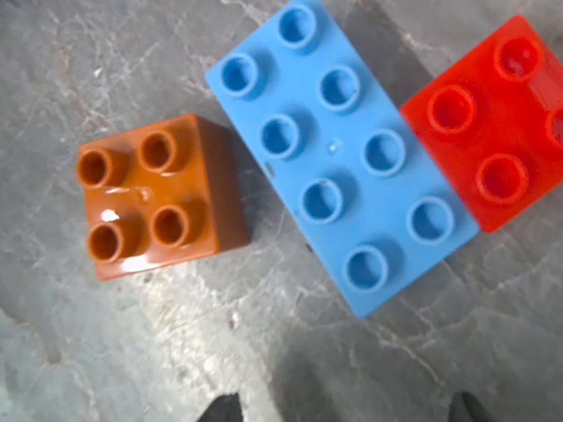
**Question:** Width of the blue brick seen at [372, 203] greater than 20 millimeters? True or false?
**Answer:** true

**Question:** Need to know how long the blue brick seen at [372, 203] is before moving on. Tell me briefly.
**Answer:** close to 63 millimeters

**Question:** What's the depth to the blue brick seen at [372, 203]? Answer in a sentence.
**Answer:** That's 89 millimeters.

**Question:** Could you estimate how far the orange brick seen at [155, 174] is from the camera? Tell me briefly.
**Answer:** Depth: 98 millimeters.

